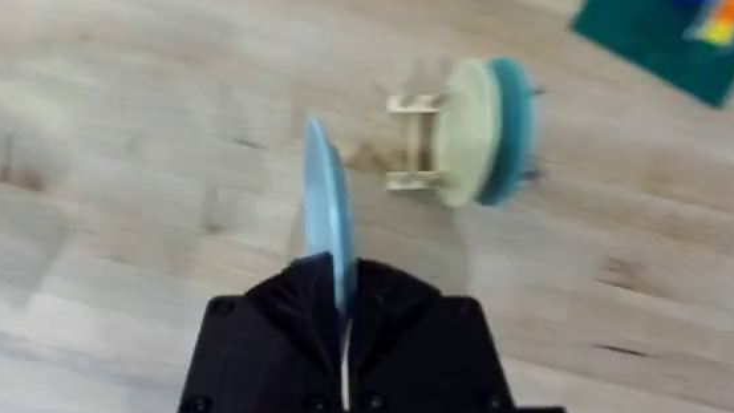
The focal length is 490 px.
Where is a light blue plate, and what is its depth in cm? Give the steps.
Pixel: (514, 153)
Edges: (503, 201), (515, 61)
Size in pixels = √((515 - 503)² + (201 - 61)²) = 141 px
Physical size ≈ 10.1 cm
Distance = focal length · physical size / size in pixels = 490 · 10.1 / 141 = 35.1 cm
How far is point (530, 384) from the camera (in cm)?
46.7
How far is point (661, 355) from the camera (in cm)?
46.6
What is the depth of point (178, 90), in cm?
44.3
